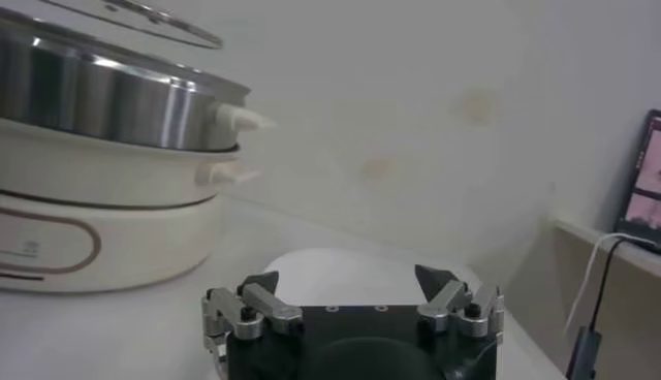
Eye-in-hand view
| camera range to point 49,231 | 27.5 cm |
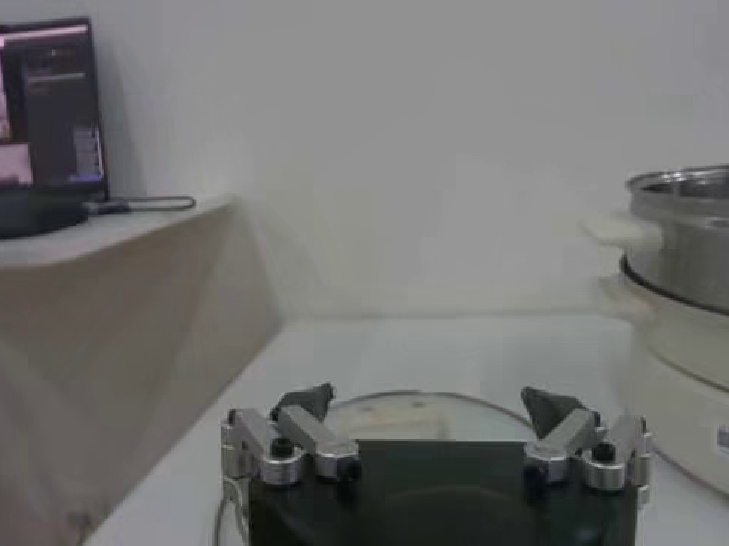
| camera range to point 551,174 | 66.3 cm |
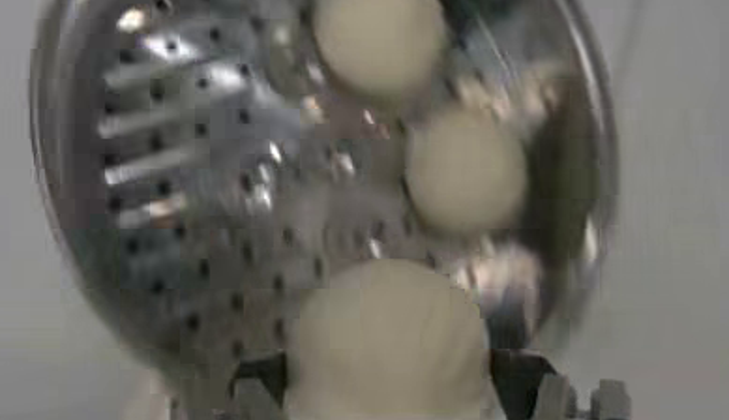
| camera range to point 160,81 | 32.3 cm |
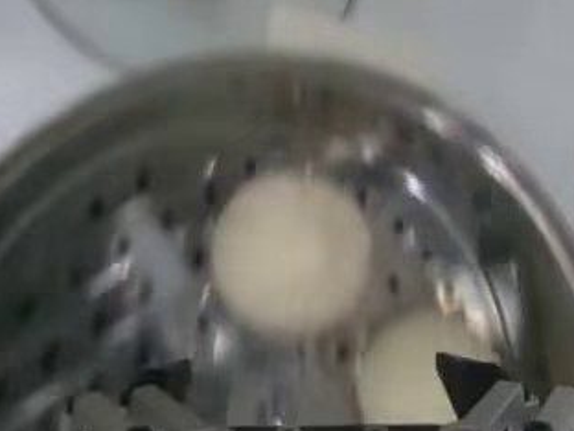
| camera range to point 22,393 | 26.3 cm |
